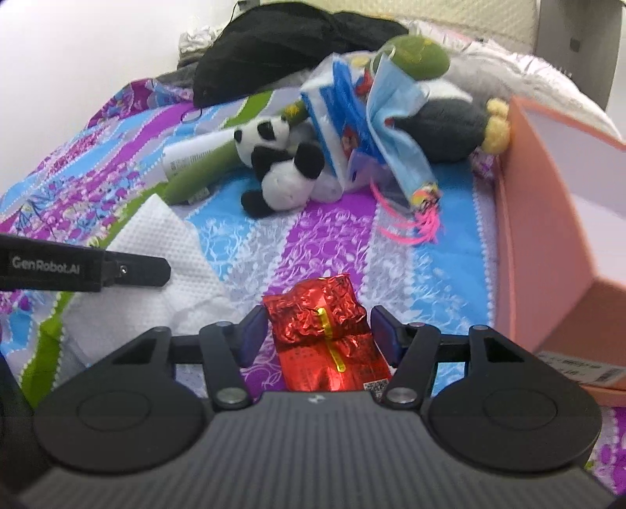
**How far is the red foil packet @ (325, 333) from me, looking through this camera? Roughly is fine.**
5 inches.

**Is pixel (254, 62) more than 40 inches from where the picture was taken?**
No.

**Which one is deeper in the image, the box @ (548, 235) or pixel (268, 47)?**
Pixel (268, 47).

**Can you tell if pixel (510, 434) is closer to the camera than pixel (364, 67)?**
Yes.

**which is deeper pixel (500, 317) or pixel (465, 290)**
Pixel (465, 290).

**Tell me how far into the scene pixel (522, 260) sits, measured from the camera. Roughly is fine.**
7 inches.

